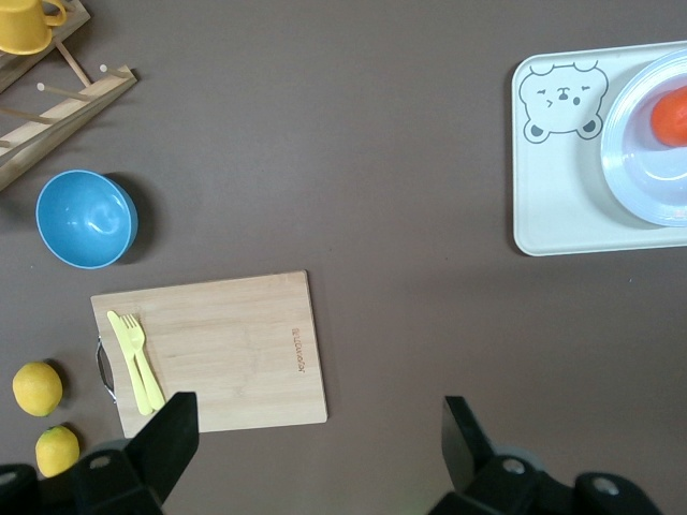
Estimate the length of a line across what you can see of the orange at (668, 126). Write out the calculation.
Actual size ~ 6.4 cm
Endpoints: (668, 92), (668, 145)
Apparent size = 145 - 92 = 53 px
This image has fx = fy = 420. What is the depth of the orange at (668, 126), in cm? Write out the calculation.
Depth = focal length * actual size / apparent size = 420 * 6.4 / 53 = 50.7 cm
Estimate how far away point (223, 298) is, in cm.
61.2
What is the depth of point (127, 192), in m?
0.60
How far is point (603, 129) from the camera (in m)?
0.55
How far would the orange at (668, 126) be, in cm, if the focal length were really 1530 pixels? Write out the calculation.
Depth = focal length * actual size / apparent size = 1530 * 6.4 / 53 = 184.8 cm
